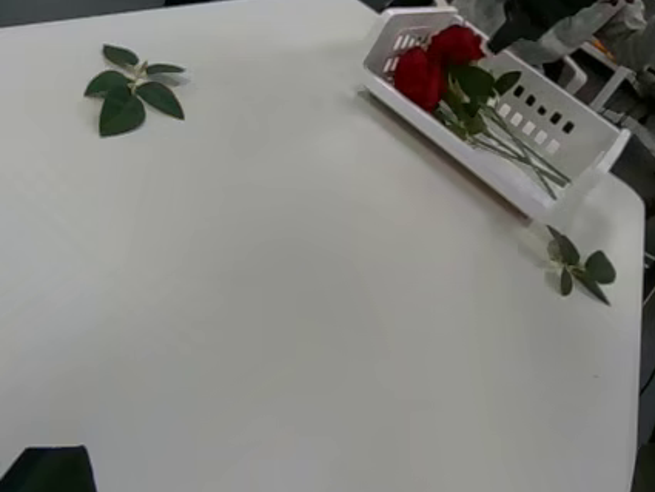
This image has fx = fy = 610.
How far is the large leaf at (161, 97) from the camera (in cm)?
62.2
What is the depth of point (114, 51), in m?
0.65
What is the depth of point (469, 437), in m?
0.47
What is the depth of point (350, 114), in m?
0.81
